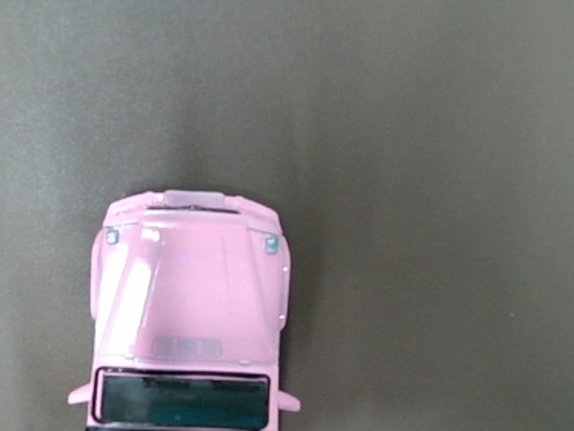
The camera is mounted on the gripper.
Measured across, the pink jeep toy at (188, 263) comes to 45 millimeters.
